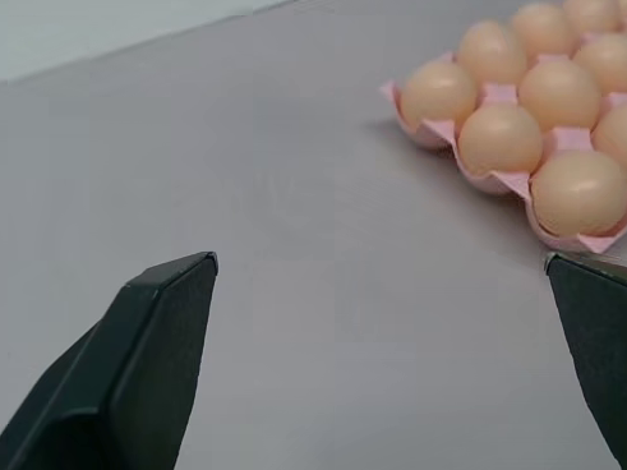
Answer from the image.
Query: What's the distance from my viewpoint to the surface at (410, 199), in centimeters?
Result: 25.0 centimeters
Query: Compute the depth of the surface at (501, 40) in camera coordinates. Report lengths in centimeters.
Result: 26.4 centimeters
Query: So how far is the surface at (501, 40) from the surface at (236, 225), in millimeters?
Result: 170 millimeters
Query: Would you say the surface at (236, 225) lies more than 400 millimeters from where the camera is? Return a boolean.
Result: False
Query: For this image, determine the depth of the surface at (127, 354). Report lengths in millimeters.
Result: 65 millimeters
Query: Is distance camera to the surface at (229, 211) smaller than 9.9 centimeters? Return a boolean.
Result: False
